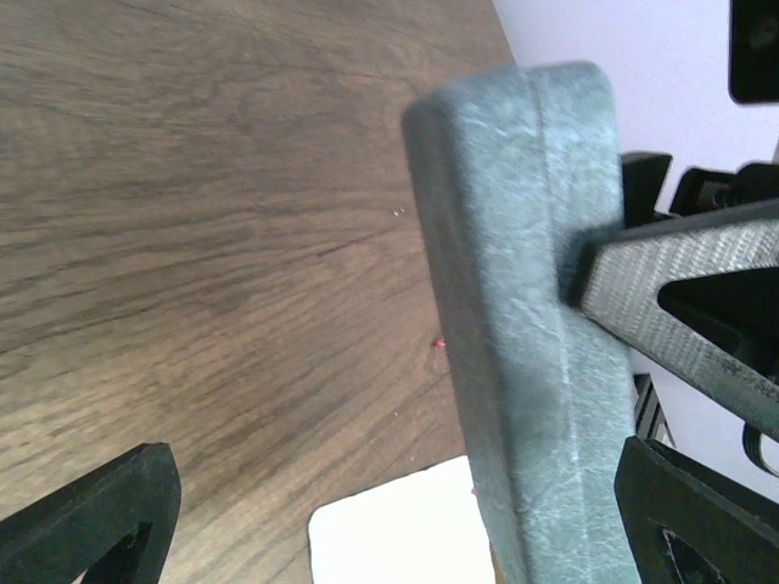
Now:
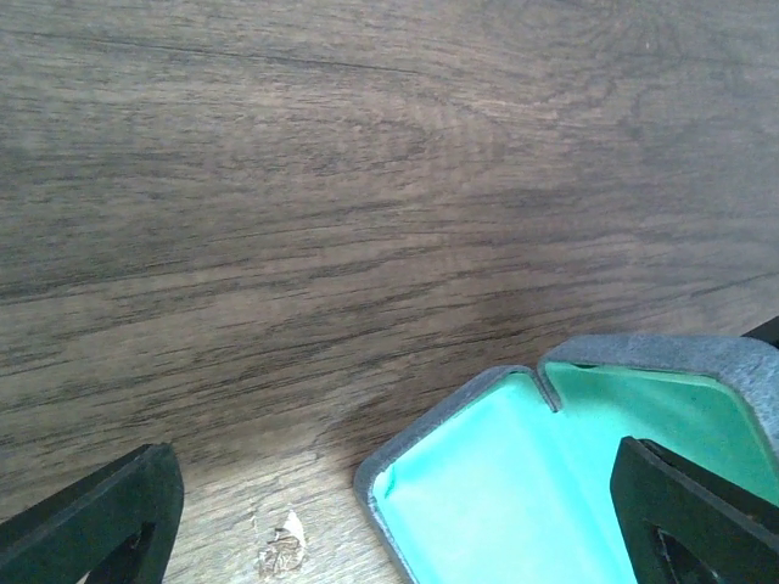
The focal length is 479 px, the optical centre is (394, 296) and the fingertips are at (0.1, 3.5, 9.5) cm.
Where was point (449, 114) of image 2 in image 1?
[31, 115]
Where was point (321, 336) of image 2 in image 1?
out of view
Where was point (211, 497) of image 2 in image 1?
out of view
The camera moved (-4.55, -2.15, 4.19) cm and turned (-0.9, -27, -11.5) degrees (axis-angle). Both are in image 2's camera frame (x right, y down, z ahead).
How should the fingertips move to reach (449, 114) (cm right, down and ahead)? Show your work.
Same point in image 1: (31, 115)
Lens distortion: small
Corrected for the turn = (31, 115) rotated by (0.9, 27, 11.5) degrees = (340, 103)
Disparity in x = 340 - 449 = -109 px
Pixels from centre = 340 - 394 = -54 px
Depth = (focal length · move right - pixels from centre · move ahead) / disparity = (479 · (-4.55) - (-54) · 4.19) / (-109) = (-2179.45 - (-226.26)) / (-109) = -1953.19 / (-109) = 17.9 cm
Right of the camera = (x - centre x) · depth / focal length = (449 - 394) · 17.9 / 479 = 2.1 cm
Down from the camera = (y - centre y) · depth / focal length = (114 - 296) · 17.9 / 479 = -6.8 cm
From the fingertips = (right, down, depth) - fingertips = (2.1, -6.8, 17.9) - (0.1, 3.5, 9.5) = (2.0, -10.3, 8.4) cm
Would closing now pinch that exact spot? no
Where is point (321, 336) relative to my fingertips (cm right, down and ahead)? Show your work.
Same point in image 1: out of view, so can't triangulate
Depth by eye ≈ 14.4 cm
Right of the camera = (x - centre x) · depth / focal length = (321 - 394) · 14.4 / 479 = -2.2 cm
Down from the camera = (y - centre y) · depth / focal length = (336 - 296) · 14.4 / 479 = 1.2 cm
From the fingertips = (right, down, depth) - fingertips = (-2.2, 1.2, 14.4) - (0.1, 3.5, 9.5) = (-2.3, -2.3, 4.9) cm
Would closing now pinch that exact spot? no
